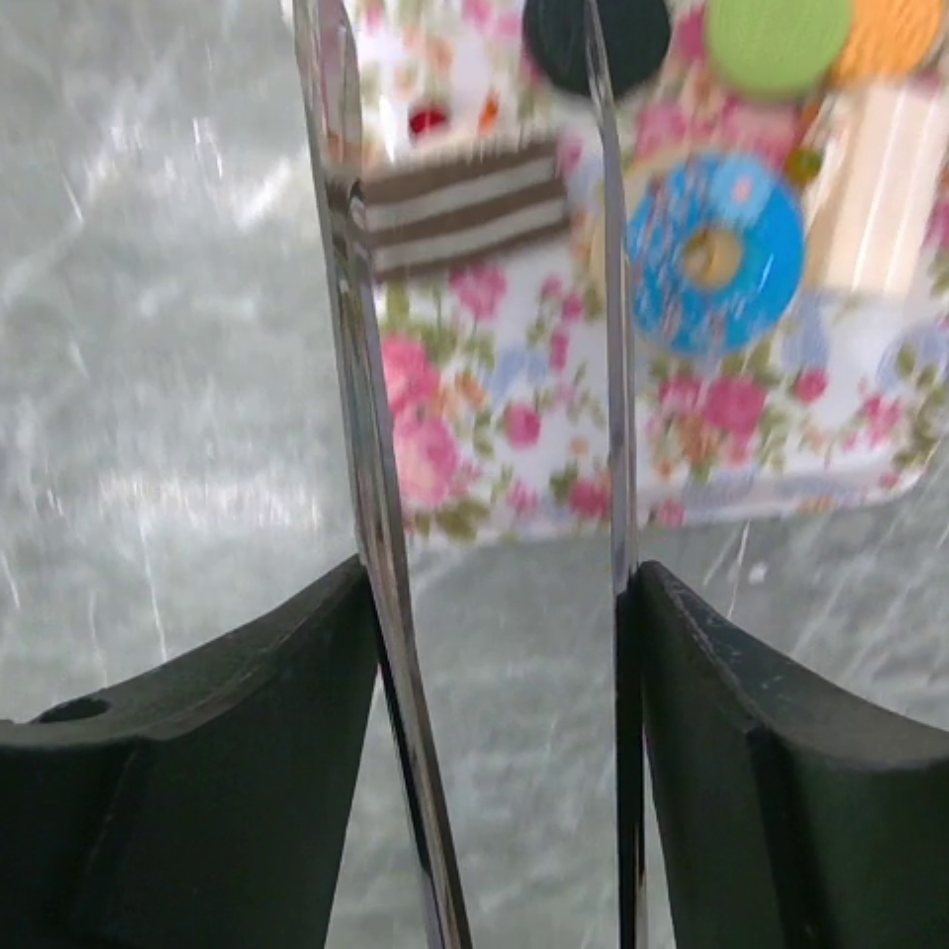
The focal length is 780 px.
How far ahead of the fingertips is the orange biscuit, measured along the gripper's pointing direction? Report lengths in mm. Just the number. 190
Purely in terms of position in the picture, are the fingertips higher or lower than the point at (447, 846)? Higher.
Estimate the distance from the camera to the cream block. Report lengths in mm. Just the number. 249
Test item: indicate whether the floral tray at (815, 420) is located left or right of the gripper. right
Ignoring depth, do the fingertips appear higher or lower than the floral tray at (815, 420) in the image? Lower.
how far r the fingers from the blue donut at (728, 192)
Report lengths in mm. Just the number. 147
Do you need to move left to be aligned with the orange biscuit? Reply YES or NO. NO.
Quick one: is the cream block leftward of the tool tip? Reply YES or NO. NO.
